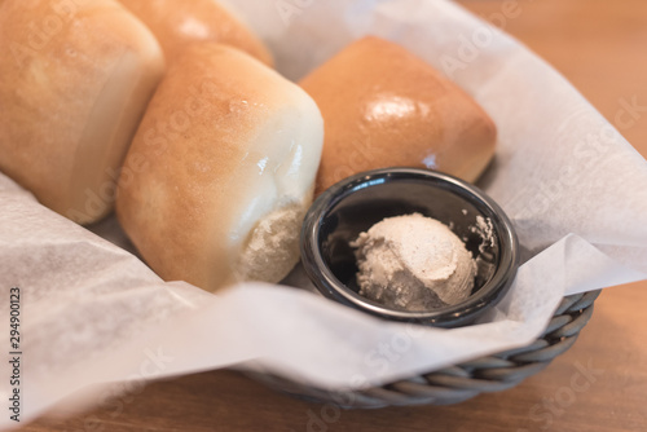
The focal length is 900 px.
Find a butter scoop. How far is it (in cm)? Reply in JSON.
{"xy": [413, 264], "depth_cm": 27.3}
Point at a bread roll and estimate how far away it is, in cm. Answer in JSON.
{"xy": [220, 170], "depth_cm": 28.0}
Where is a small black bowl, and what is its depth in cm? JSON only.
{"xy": [409, 199], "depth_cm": 29.8}
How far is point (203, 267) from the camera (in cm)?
28.1
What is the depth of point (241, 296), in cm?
23.0
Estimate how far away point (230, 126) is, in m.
0.282
